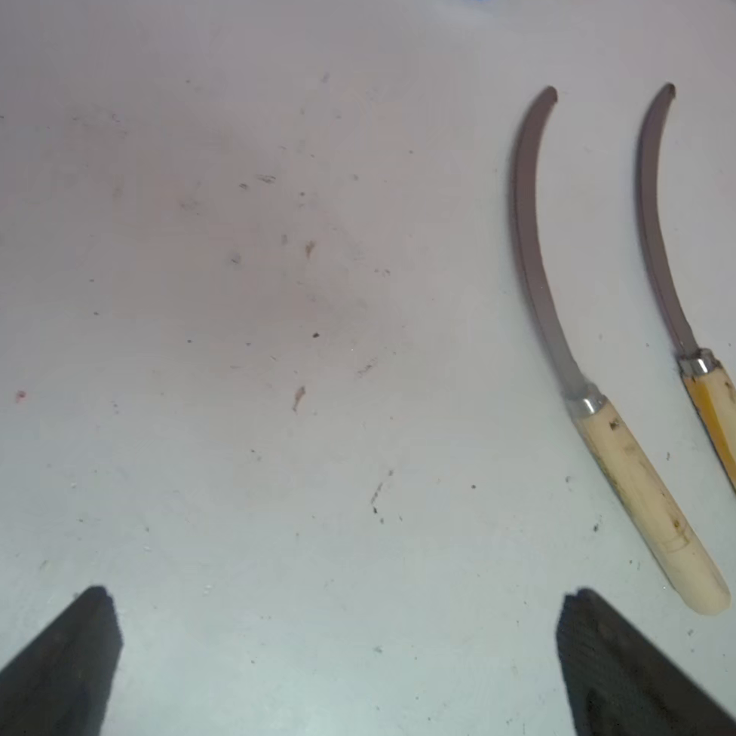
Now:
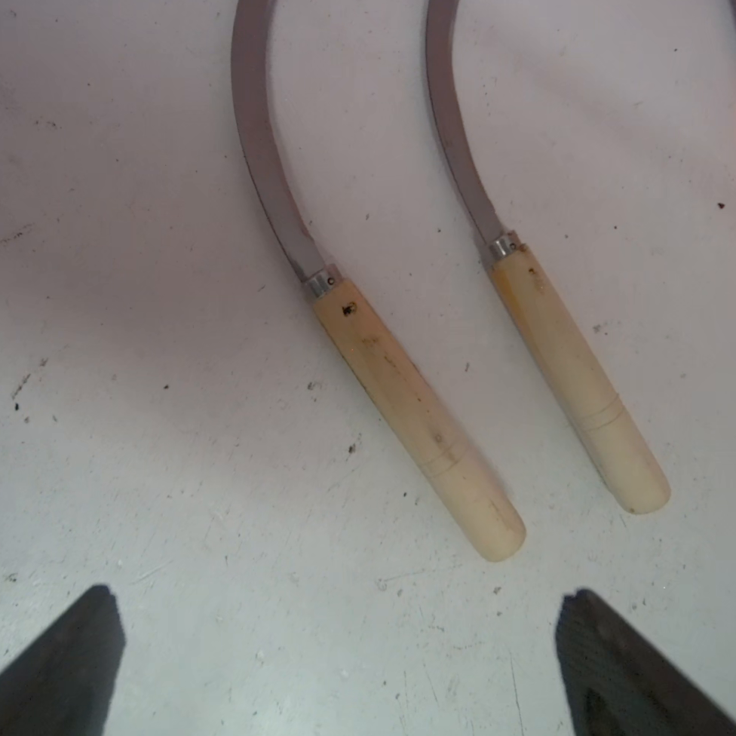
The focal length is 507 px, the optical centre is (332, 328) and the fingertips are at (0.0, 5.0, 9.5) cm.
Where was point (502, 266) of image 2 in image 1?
[703, 380]
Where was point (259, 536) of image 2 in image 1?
[537, 602]
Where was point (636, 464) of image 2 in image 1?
out of view
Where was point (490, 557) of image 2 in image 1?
[701, 611]
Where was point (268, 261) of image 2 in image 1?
[540, 380]
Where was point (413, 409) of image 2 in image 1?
[658, 502]
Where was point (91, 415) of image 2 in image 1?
[424, 514]
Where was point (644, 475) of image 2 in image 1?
out of view
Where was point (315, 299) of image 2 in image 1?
[585, 415]
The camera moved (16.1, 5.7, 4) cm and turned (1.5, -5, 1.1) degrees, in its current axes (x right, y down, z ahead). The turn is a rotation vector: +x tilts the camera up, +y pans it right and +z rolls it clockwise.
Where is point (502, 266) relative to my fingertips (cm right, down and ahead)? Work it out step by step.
In image 1: (703, 380)
Lens distortion: small
Corrected for the turn = (703, 380) rotated by (-1.5, 5, -1.1) degrees = (778, 390)
Parallax in x = 778 - 502 = 276 px
Pixels from centre = 778 - 332 = 446 px
Depth = (focal length * move right - pixels from centre * move ahead) / parallax = (507 * 16.1 - 446 * 4) / 276 = (8162.7 - 1784) / 276 = 6378.7 / 276 = 23.1 cm
Right of the camera = (x - centre x) * depth / focal length = (502 - 332) * 23.1 / 507 = 7.7 cm
Down from the camera = (y - centre y) * depth / focal length = (266 - 328) * 23.1 / 507 = -2.8 cm
Offset = (right, down, depth) - fingertips = (7.7, -2.8, 23.1) - (0.0, 5.0, 9.5) = (7.7, -7.8, 13.6) cm
Between the fingers? no
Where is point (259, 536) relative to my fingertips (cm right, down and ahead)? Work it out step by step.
In image 1: (537, 602)
Lens distortion: small
Corrected for the turn = (537, 602) rotated by (-1.5, 5, -1.1) degrees = (600, 627)
Parallax in x = 600 - 259 = 341 px
Pixels from centre = 600 - 332 = 268 px
Depth = (focal length * move right - pixels from centre * move ahead) / parallax = (507 * 16.1 - 268 * 4) / 341 = (8162.7 - 1072) / 341 = 7090.7 / 341 = 20.8 cm
Right of the camera ≈ -3.0 cm
Down from the camera ≈ 8.0 cm
Offset = (right, down, depth) - fingertips = (-3.0, 8.0, 20.8) - (0.0, 5.0, 9.5) = (-3.0, 3.0, 11.3) cm
Between the fingers? no
